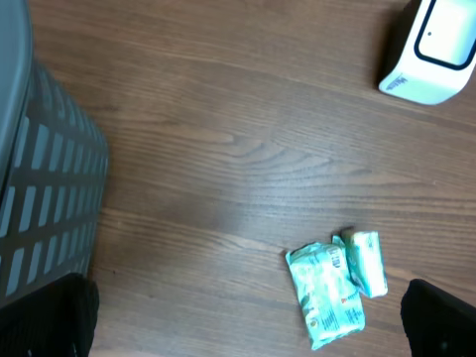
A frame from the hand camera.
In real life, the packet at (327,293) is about 11.3 centimeters long.
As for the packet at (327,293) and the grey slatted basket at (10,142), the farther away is the packet.
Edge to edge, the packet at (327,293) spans 6.8 centimeters.
